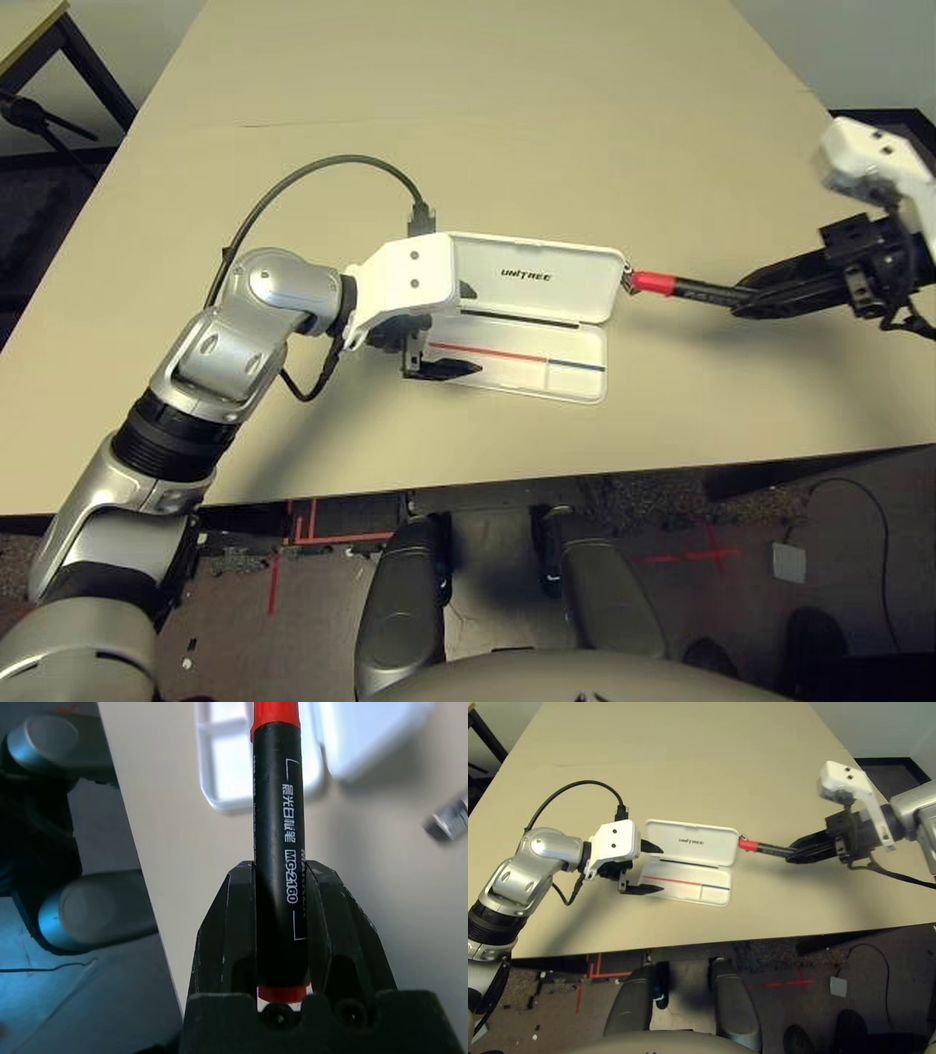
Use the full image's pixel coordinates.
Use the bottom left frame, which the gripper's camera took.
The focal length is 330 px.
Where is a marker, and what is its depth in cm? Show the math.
Position in the image: (279, 813)
Endpoints: (255, 830), (303, 828)
Apparent size = sqrt((303 - 255)^2 + (830 - 828)^2) = 48 px
Actual size: about 1.7 cm
Distance = focal length * actual size / apparent size = 330 * 1.7 / 48 = 11.7 cm
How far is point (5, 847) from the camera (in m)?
0.378
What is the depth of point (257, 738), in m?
0.120
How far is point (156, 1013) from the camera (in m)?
1.029
